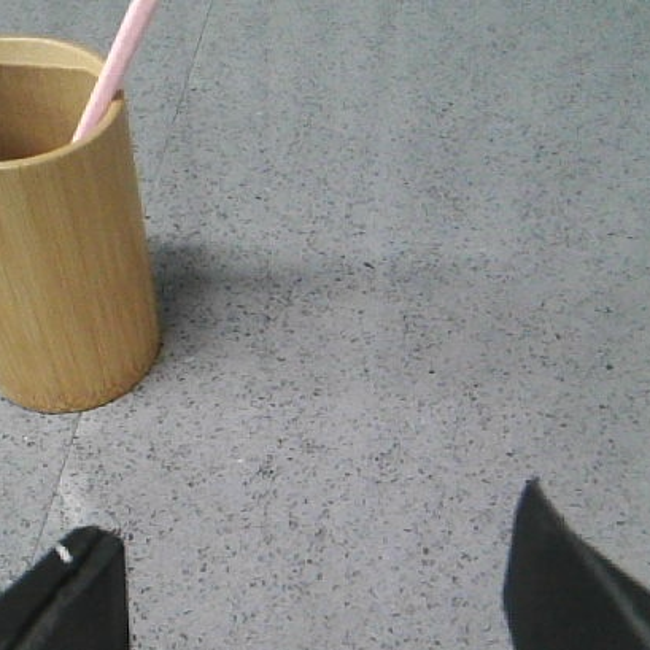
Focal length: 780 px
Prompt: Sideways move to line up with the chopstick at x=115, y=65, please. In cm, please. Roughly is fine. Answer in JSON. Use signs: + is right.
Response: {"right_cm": -6}

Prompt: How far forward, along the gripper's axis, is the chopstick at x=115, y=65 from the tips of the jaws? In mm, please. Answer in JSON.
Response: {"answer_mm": 179}

